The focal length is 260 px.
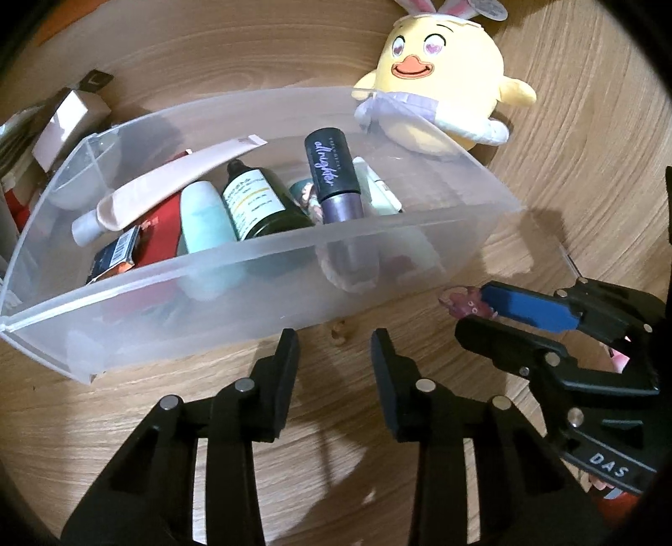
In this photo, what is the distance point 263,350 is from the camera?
12.5 cm

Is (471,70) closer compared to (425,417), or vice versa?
(425,417)

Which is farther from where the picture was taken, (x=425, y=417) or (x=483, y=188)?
(x=483, y=188)

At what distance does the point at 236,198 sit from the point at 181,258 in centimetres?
7.5

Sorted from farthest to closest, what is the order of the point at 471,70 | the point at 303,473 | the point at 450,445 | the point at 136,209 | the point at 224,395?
1. the point at 471,70
2. the point at 136,209
3. the point at 303,473
4. the point at 224,395
5. the point at 450,445

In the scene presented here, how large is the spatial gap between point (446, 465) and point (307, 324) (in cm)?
9.8

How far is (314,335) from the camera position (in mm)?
132

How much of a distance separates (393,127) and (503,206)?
0.394 feet

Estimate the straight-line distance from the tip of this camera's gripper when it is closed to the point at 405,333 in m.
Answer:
0.040

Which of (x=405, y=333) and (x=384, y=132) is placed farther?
(x=384, y=132)

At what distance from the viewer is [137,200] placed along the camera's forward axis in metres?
0.120

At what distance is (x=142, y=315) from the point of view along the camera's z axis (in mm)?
70

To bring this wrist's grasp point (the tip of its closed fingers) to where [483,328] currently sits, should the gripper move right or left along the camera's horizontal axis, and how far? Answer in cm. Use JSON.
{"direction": "right", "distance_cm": 6.6}

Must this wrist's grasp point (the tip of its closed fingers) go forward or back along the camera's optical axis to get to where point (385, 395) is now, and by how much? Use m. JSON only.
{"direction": "back", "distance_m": 0.048}

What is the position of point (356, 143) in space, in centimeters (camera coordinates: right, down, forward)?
(2.0, -12.2, 22.3)

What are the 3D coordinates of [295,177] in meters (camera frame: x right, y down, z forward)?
(-0.034, -0.080, 0.209)

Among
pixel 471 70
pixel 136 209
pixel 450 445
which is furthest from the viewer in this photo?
pixel 471 70

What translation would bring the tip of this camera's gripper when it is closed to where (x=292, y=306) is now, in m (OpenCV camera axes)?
(-0.017, -0.020, -0.024)

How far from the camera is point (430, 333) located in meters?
0.140

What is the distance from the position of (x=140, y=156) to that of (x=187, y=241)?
0.118 m

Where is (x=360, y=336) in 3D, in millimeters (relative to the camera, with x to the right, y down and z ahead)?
(14, 35, 135)

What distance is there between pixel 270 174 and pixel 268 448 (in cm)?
14.4

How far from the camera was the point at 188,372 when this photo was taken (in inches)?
4.34

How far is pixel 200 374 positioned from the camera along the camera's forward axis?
111mm

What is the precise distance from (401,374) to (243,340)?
0.262 ft

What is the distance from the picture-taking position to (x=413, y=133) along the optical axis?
16.2 cm

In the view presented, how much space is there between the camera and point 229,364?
0.117 m
